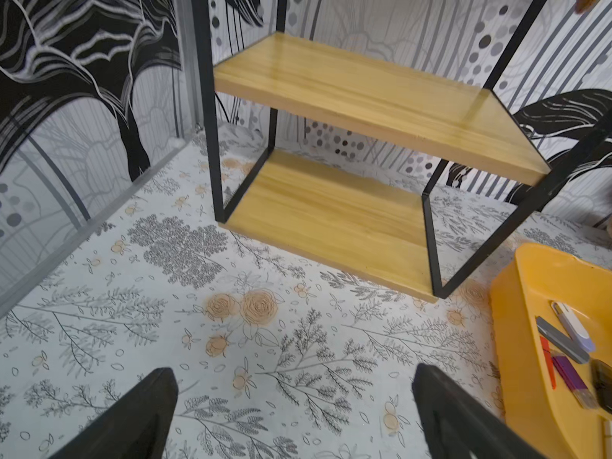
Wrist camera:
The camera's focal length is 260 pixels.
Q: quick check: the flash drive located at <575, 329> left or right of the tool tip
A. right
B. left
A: A. right
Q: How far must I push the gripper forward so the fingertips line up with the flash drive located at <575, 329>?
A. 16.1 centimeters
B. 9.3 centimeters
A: A. 16.1 centimeters
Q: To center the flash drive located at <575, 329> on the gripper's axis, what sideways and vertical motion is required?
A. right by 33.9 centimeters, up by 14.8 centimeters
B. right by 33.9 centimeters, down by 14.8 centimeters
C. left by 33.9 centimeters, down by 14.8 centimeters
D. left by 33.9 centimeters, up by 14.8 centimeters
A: B. right by 33.9 centimeters, down by 14.8 centimeters
